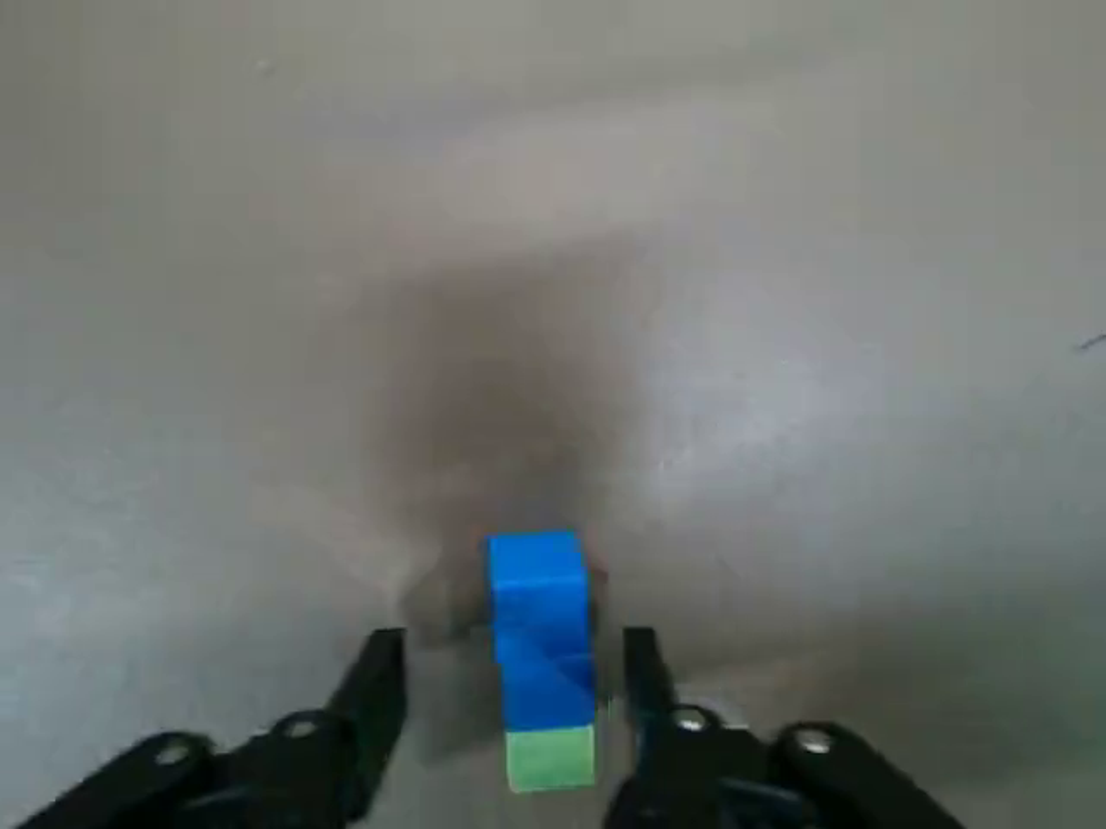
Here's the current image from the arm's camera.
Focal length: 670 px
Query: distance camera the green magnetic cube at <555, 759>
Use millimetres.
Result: I'd say 141 mm.
